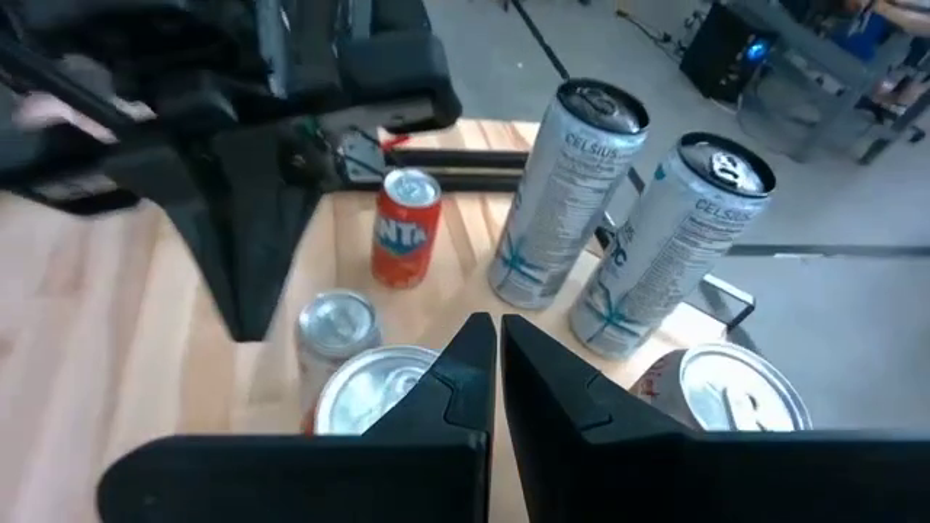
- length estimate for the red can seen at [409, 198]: 5.0in
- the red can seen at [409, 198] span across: 2.4in
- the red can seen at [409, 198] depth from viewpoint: 17.6in
